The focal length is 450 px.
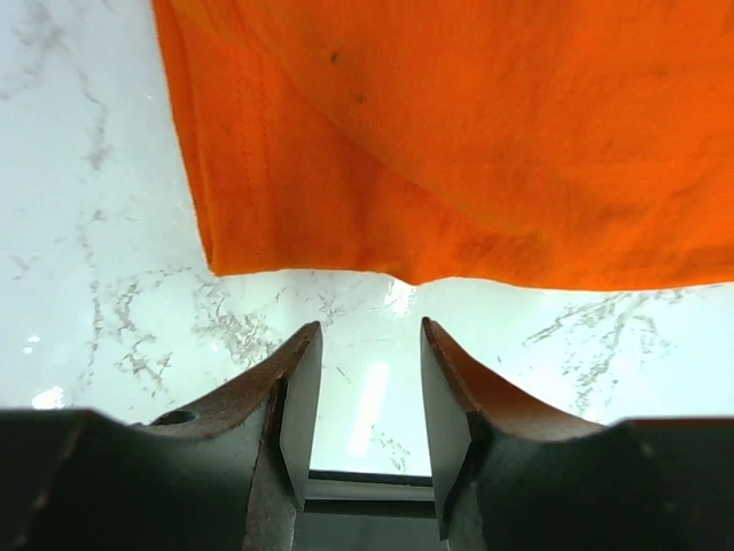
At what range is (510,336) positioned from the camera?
0.197 meters

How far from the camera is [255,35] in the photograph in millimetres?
128

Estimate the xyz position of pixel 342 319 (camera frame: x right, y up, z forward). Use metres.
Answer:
(-0.013, -0.017, 0.184)

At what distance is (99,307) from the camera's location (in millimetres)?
170

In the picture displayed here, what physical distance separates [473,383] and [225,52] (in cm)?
11.3

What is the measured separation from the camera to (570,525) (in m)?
0.043

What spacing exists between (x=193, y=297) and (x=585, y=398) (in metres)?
0.188

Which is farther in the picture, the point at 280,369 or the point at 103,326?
the point at 103,326

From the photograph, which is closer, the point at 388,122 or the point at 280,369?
the point at 280,369

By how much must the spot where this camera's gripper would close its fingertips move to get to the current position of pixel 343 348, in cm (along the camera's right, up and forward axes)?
(-1.1, -1.2, 4.2)

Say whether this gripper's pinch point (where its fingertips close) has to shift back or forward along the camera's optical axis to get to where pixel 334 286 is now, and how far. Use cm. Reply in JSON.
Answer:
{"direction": "forward", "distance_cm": 2.7}

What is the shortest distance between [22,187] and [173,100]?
61 millimetres

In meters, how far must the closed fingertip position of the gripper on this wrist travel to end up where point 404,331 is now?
0.043

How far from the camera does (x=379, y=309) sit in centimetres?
18.3

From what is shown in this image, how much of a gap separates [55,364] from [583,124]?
22.0cm

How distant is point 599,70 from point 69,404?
0.791ft

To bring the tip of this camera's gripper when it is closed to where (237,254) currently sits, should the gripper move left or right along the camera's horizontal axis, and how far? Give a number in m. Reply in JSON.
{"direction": "left", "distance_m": 0.045}

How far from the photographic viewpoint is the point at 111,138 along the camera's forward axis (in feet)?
0.465

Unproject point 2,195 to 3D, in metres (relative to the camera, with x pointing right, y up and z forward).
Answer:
(-0.122, 0.027, 0.147)

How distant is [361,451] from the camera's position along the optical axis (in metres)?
0.223

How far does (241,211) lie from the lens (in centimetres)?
14.7

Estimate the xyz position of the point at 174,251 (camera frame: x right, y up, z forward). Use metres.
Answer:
(-0.072, 0.009, 0.162)

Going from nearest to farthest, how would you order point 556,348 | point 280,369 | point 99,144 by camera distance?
point 280,369
point 99,144
point 556,348

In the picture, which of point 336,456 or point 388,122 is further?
point 336,456

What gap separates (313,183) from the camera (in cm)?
15.0

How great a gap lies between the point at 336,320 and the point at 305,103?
0.278ft

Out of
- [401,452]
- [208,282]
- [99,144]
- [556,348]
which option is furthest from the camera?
[401,452]
